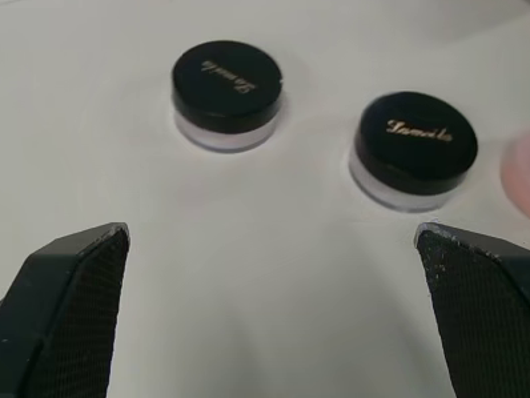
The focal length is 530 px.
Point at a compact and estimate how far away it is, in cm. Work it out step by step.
Position in the image: (413, 155)
Edge pixels: (357, 133), (466, 171)
Span in the image = √((466 − 357)² + (171 − 133)²) = 115 px
Physical span ≈ 4.8 cm
Distance = focal length × physical span / span in the image = 530 × 4.8 / 115 = 22.1 cm
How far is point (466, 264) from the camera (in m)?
0.084
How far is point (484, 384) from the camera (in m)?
0.077
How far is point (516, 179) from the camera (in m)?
0.237
